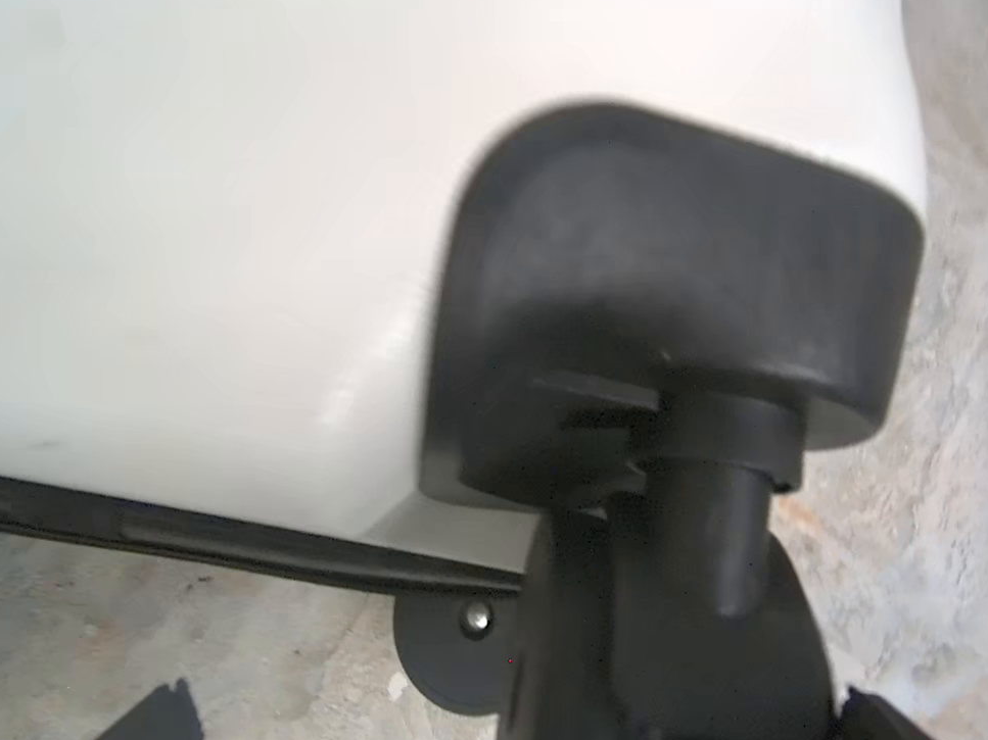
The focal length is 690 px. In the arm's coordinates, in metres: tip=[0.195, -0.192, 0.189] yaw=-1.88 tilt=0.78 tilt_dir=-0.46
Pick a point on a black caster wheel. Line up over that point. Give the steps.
Black caster wheel: pixel (683, 690)
Going straight down, the gripper lands at: (511, 728)
Offset right in the picture ≈ 0.019 m
Offset up in the picture ≈ 0.006 m
Picture right, in the arm's axes = (cos(yaw), sin(yaw)) = (cos(-1.88), sin(-1.88)) = (-0.304, -0.953)
Picture up, in the arm's axes = (-sin(yaw), cos(yaw)) = (0.953, -0.304)
Move = offset right × picture right + offset up × picture up = 0.019 × (-0.304, -0.953) + 0.006 × (0.953, -0.304) = (0.000, -0.020) m
Goal = tip + move = (0.195, -0.192) + (0.000, -0.020) = (0.195, -0.212) m
Length of the move = √(0.000² + (-0.020)²) = 0.02000 m
Lined up to begin with (within 0.02 m)? 0.02000 ≥ 0.02, so no
